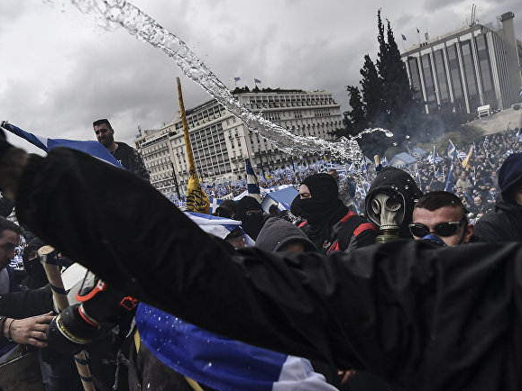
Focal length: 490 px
the man wearing gas mask located at (392, 203) camera distance	2.20 metres
